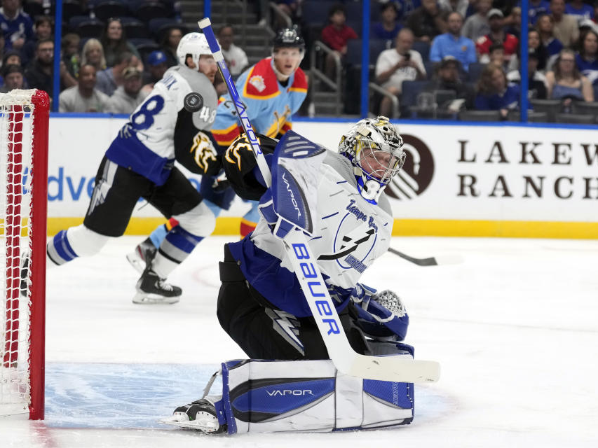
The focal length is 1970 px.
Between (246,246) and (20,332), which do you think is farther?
(20,332)

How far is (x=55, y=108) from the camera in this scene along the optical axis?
13.3m

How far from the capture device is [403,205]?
14224 mm

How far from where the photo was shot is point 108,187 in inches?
322

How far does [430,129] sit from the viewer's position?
14.1 metres

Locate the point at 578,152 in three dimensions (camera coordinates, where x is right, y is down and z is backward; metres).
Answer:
(2.02, -0.52, -14.26)

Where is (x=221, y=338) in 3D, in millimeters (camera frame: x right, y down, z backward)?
(-289, 425, -7299)

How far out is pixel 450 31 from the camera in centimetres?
1442

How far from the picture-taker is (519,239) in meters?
14.2

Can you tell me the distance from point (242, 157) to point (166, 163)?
3.33 meters

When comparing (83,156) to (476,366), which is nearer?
(476,366)

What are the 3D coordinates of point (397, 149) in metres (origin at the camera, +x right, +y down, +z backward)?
(0.25, -0.19, -4.91)

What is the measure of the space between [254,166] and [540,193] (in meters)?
9.42

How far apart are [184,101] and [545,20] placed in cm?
724

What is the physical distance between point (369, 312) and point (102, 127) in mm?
7956

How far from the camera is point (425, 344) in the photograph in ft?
23.9

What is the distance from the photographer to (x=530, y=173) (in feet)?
46.7

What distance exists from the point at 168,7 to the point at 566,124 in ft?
9.87

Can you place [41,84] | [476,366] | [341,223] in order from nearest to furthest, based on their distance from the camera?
1. [341,223]
2. [476,366]
3. [41,84]

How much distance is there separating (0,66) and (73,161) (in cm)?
81

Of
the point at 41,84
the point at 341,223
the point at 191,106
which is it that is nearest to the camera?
the point at 341,223

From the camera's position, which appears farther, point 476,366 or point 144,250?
point 144,250

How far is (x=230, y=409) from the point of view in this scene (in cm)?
472
